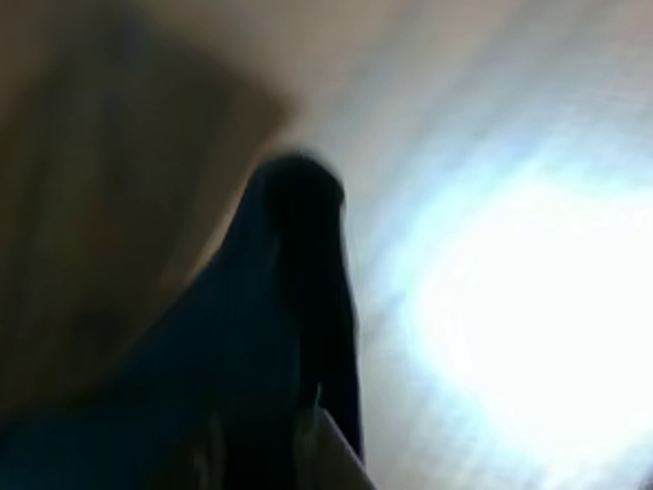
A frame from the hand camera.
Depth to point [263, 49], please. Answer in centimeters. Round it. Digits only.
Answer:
19
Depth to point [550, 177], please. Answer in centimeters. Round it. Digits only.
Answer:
21
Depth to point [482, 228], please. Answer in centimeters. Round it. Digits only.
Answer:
22
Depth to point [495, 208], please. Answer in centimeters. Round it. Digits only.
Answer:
21
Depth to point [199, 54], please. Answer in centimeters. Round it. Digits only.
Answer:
19
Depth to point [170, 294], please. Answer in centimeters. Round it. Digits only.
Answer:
22
